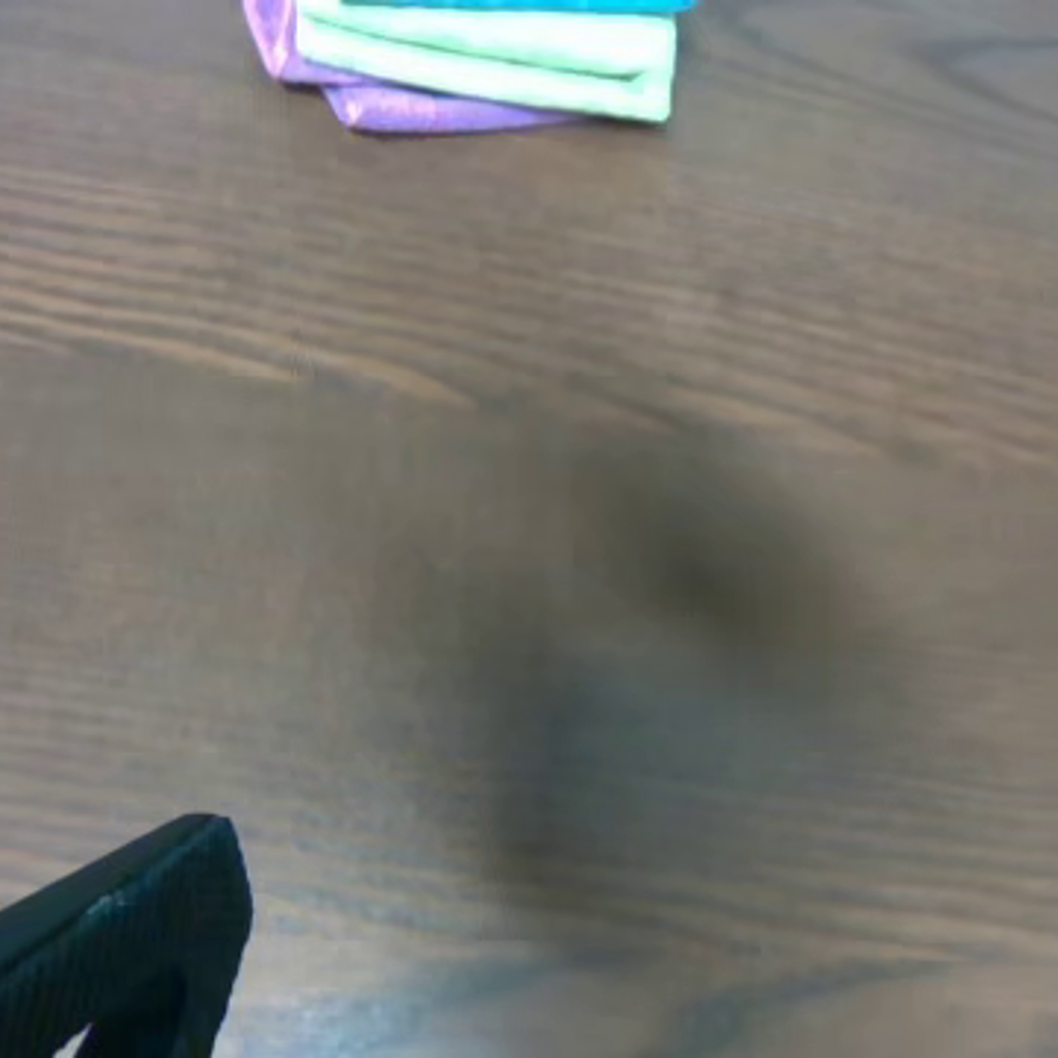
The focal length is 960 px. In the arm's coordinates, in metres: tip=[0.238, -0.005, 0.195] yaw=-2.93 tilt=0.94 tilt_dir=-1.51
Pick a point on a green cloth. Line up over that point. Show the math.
Green cloth: pixel (586, 63)
Going straight down, the gripper lands at: (529, 962)
Offset right in the picture ≈ -0.004 m
Offset up in the picture ≈ 0.329 m
Picture right, in the arm's axes = (cos(yaw), sin(yaw)) = (cos(-2.93), sin(-2.93)) = (-0.978, -0.210)
Picture up, in the arm's axes = (-sin(yaw), cos(yaw)) = (0.210, -0.978)
Move = offset right × picture right + offset up × picture up = -0.004 × (-0.978, -0.210) + 0.329 × (0.210, -0.978) = (0.073, -0.321) m
Goal = tip + move = (0.238, -0.005) + (0.073, -0.321) = (0.311, -0.326) m
Distance to move = √(0.073² + (-0.321)²) = 0.329 m
Lined up to begin with (within 0.02 m)? 0.329 ≥ 0.02, so no
